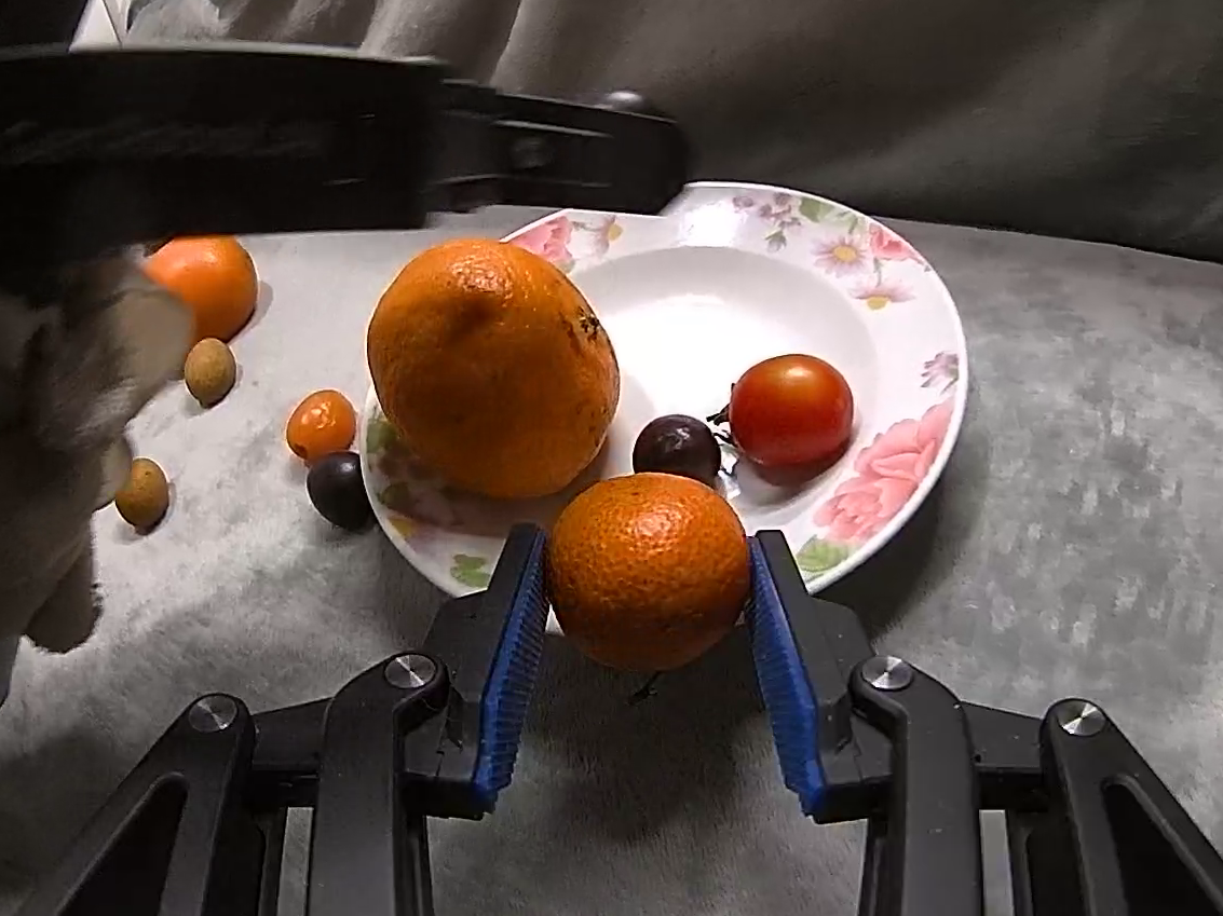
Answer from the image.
Question: If this photo were rotated a quarter turn counterclockwise, would the tomato at (791, 410) end up above or below the dark plum?
Answer: above

Question: A bar sliding in from the left side of the image would reach which one last, the kumquat or the small mandarin at (648, 569)?
Answer: the small mandarin

Question: If you stood beside the camera facing the same way as the lens, which side is the dark plum on, left or right?
Answer: left

Question: When the small mandarin at (648, 569) is pulled away from the kumquat, which side of the small mandarin at (648, 569) goes first, left or right?
Answer: right

Question: Is it false that the kumquat is closer to the camera than the small mandarin at (648, 569)?
Answer: yes

